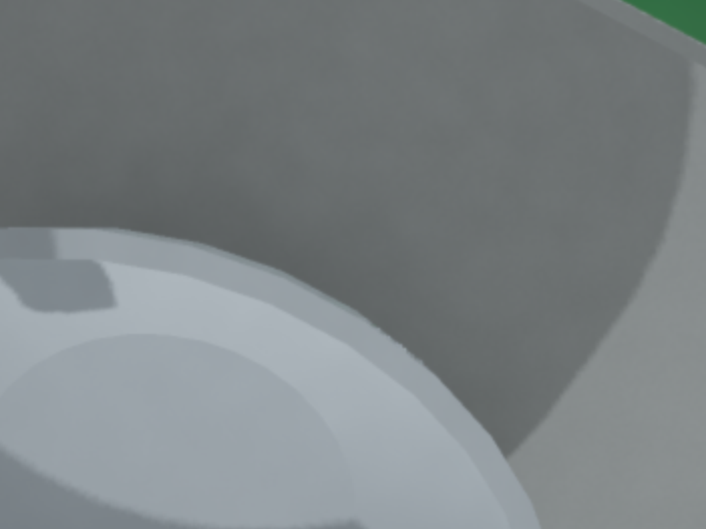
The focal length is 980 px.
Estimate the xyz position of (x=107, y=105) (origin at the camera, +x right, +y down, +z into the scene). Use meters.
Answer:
(-0.029, -0.019, 0.120)

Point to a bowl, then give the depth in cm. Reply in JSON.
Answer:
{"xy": [119, 501], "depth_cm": 13.6}

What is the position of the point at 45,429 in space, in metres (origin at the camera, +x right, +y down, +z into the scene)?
(-0.041, 0.022, 0.133)

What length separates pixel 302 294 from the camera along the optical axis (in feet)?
0.302

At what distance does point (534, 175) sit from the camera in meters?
0.120

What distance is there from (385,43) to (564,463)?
0.206ft

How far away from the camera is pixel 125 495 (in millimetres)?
136

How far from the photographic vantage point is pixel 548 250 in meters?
0.124

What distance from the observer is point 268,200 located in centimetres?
12.3

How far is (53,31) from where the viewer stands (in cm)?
11.7

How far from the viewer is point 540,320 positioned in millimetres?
127

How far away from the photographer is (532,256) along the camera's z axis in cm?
12.4
